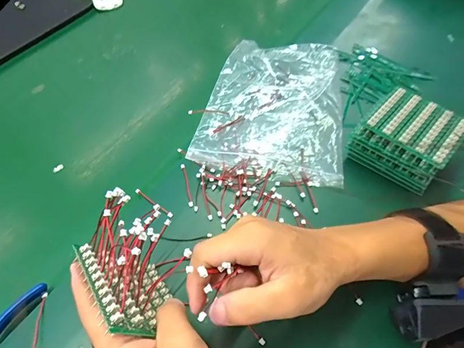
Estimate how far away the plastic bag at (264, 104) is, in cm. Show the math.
Edge pixels: (185, 154), (342, 153)
True size ≈ 20.6 cm
Apparent size = √((342 - 185)² + (154 - 153)²) = 157 px
Focal length ≈ 330 px
Depth = focal length × true size / apparent size = 330 × 20.6 / 157 = 43.3 cm
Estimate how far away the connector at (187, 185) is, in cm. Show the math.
Edge pixels: (182, 163), (191, 207)
True size ≈ 5.1 cm
Apparent size = √((191 - 182)² + (207 - 163)²) = 45 px
Depth = focal length × true size / apparent size = 330 × 5.1 / 45 = 37.4 cm
